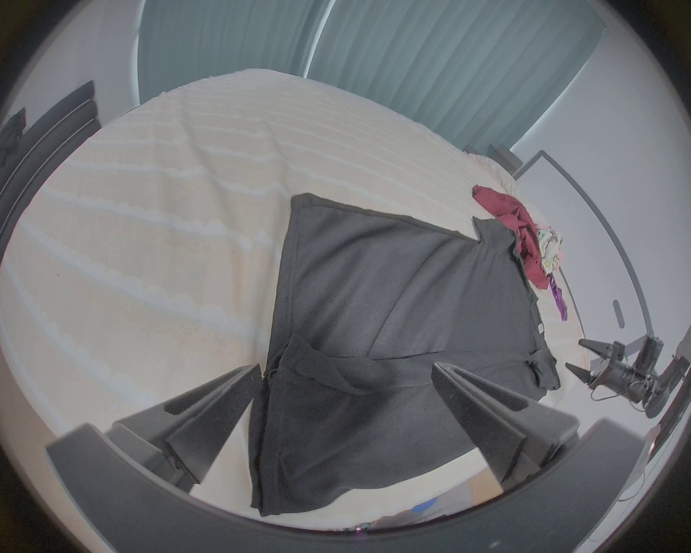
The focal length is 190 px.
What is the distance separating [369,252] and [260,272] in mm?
111

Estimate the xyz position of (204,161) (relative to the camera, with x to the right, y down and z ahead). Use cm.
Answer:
(-19.0, -15.6, 19.0)

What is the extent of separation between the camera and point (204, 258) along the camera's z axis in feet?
0.465

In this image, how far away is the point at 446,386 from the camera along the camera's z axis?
7.0 centimetres

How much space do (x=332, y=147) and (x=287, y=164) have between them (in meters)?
0.130

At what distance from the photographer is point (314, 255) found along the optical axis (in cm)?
17.7

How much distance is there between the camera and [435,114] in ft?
3.530

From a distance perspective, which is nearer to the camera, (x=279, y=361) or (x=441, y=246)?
(x=279, y=361)

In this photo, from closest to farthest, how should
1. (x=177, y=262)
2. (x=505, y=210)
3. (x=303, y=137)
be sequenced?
1. (x=177, y=262)
2. (x=303, y=137)
3. (x=505, y=210)

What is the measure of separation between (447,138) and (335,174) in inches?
66.14

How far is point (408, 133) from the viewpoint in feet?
2.014

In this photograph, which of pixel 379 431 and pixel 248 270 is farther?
pixel 248 270

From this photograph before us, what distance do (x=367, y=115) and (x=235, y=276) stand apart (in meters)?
0.756

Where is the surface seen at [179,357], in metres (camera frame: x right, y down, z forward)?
(-0.120, 0.059, 0.102)

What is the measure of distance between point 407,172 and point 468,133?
1.581 metres

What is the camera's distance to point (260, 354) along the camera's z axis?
12.5cm

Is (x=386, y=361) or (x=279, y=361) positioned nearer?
(x=279, y=361)

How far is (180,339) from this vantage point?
10.7 centimetres

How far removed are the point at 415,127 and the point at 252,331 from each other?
1127mm

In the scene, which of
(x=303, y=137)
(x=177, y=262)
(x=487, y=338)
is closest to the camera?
(x=177, y=262)

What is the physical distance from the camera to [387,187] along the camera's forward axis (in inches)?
12.11

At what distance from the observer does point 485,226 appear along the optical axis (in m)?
0.375

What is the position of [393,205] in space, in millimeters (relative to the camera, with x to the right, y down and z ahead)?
(80, -116, 287)
